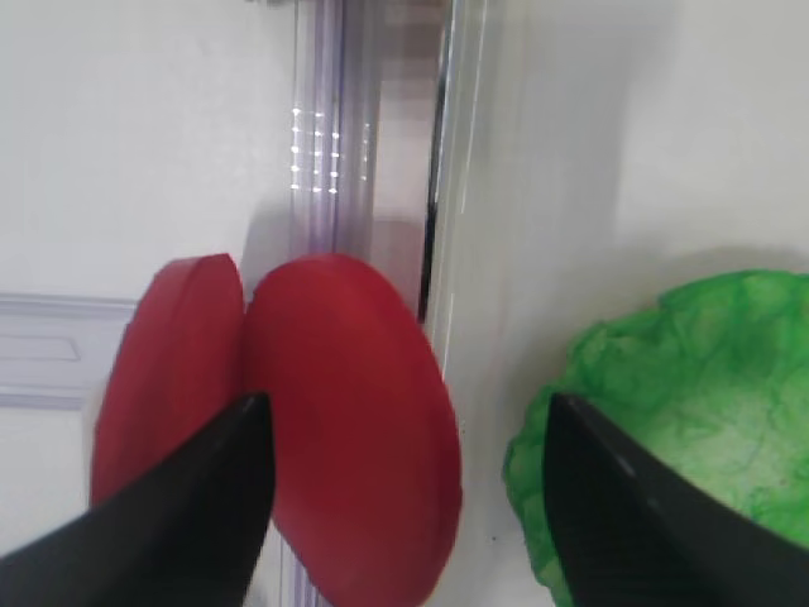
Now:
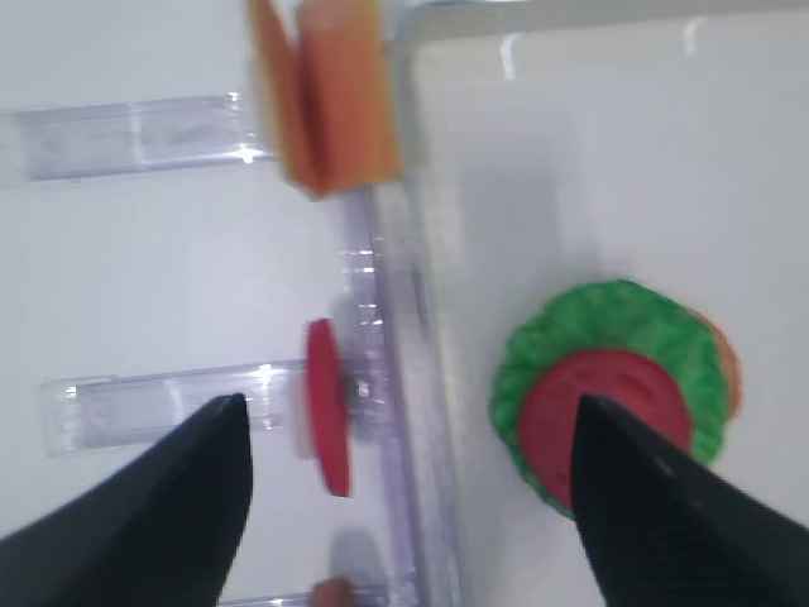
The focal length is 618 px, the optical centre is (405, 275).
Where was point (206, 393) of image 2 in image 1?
out of view
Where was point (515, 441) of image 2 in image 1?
[543, 516]
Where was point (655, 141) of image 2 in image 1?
out of view
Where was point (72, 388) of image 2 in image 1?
out of view
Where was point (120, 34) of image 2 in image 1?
out of view
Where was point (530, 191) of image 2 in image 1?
[678, 59]
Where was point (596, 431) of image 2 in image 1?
on the gripper
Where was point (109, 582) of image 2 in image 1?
on the gripper
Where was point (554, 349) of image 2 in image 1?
[655, 374]
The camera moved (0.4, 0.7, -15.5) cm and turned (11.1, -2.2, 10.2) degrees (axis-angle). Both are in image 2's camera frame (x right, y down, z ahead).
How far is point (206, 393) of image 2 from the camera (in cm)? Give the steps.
Same point in image 1: out of view, so can't triangulate
Estimated depth ≈ 32.6 cm
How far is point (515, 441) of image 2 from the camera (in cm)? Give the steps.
Same point in image 1: (543, 516)
Lens distortion: small
Corrected for the turn = (543, 516) rotated by (-11.1, 2.2, -10.2) degrees = (640, 635)
Disparity in y = 635 - 441 = 194 px
Pixels from centre = 635 - 275 = 360 px
Depth = (focal length * move down - pixels from centre * move ahead) / disparity = (618 * 0.7 - 360 * (-15.5)) / 194 = (432.6 - (-5580)) / 194 = 6012.6 / 194 = 31.0 cm
